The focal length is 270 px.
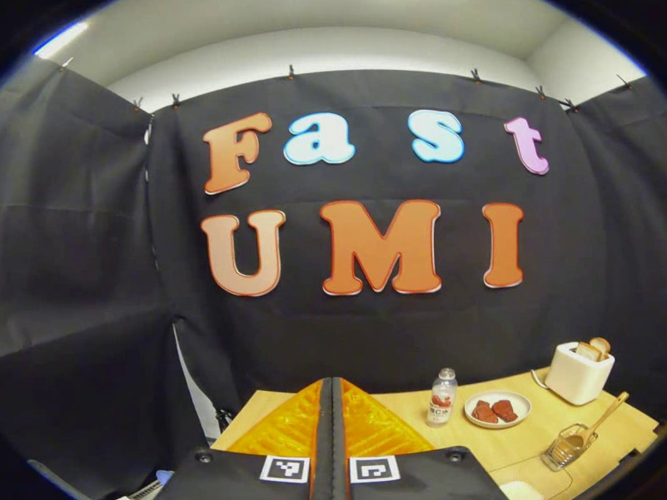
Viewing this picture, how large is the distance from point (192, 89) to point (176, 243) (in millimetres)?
782

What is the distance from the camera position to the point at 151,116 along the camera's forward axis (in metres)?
0.82

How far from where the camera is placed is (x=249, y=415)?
0.61m

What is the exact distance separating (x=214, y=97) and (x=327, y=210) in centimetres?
73.1

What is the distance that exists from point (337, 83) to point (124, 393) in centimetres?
137.8

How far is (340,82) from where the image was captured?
2.599 feet

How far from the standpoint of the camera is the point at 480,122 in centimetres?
74.4

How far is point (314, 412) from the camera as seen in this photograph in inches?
4.00

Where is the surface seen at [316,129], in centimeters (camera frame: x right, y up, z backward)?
(-5.2, 45.4, -79.6)

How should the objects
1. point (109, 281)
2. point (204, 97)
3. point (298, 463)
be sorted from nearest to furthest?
point (298, 463) → point (109, 281) → point (204, 97)

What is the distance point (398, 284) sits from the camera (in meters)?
0.76

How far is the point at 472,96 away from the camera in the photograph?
2.454 ft

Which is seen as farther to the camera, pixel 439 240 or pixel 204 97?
pixel 204 97

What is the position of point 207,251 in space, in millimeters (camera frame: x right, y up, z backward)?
(-432, -2, -844)

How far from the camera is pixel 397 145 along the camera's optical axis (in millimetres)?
768

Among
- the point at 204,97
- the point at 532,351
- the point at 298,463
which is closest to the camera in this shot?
the point at 298,463

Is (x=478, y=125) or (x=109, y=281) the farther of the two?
(x=478, y=125)

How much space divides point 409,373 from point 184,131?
130.3cm

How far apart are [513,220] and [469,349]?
1.640ft

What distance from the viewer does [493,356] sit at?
0.72 meters

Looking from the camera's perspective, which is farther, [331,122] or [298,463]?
[331,122]

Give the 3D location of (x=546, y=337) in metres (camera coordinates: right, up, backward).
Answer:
(0.798, -0.348, -0.701)

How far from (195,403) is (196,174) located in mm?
1084
